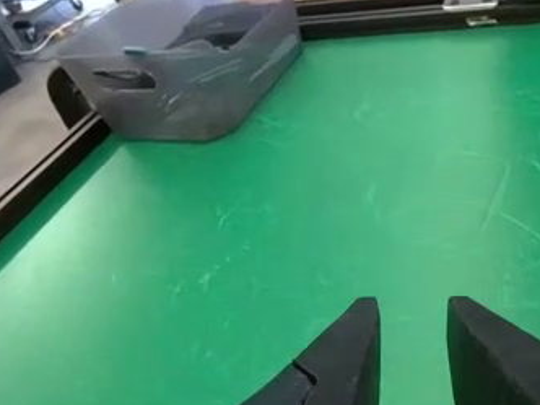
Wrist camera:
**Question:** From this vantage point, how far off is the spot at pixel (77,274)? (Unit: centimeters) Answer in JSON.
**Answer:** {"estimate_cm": 36.2}

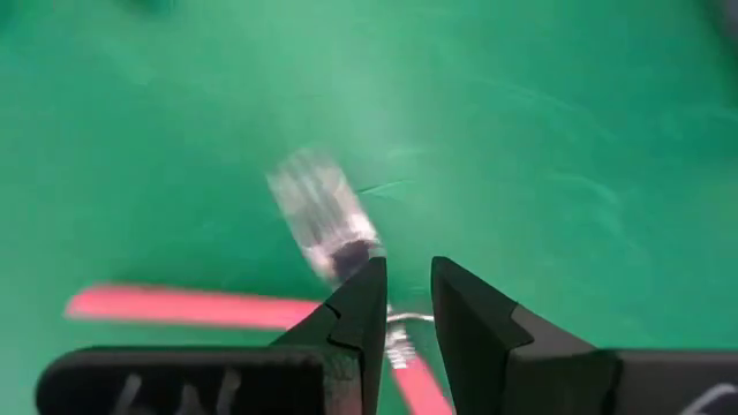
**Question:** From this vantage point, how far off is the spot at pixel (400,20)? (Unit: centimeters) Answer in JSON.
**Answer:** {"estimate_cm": 17.7}

